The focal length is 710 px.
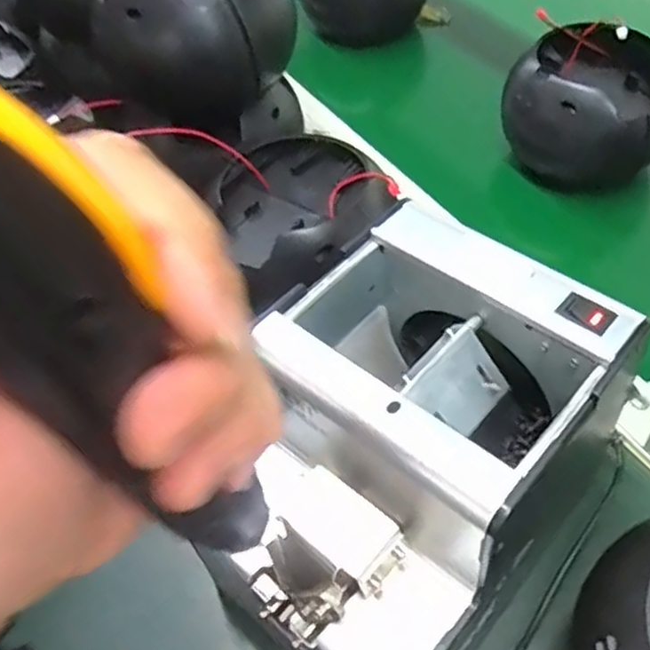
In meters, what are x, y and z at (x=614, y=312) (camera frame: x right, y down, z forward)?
(0.116, -0.005, 0.275)

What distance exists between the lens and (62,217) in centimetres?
14.8

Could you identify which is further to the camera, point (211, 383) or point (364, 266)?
point (364, 266)

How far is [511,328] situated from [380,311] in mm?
74

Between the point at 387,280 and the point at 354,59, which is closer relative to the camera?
the point at 387,280

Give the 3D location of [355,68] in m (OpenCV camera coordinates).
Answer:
(0.034, -0.284, 0.777)

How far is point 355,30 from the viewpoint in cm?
72.1

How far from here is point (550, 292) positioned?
28.5 centimetres

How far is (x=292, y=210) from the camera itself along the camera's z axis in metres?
0.455

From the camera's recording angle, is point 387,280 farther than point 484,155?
No

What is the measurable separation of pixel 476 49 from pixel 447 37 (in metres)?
0.037

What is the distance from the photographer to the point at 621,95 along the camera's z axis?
52.4cm

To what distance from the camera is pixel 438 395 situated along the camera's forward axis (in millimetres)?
285

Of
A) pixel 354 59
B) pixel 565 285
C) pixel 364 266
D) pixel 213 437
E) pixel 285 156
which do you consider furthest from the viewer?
pixel 354 59

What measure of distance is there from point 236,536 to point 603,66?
0.483 meters

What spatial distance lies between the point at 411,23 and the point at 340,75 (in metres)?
0.095

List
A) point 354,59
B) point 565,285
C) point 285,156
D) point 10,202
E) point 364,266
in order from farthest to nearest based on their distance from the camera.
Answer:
point 354,59 → point 285,156 → point 364,266 → point 565,285 → point 10,202

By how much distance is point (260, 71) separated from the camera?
484mm

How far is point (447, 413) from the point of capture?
0.286m

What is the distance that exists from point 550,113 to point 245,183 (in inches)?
8.98

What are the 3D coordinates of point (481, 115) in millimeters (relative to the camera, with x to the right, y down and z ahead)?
(185, -246, 817)

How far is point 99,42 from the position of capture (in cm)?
49.0

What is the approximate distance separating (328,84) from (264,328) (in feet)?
1.845
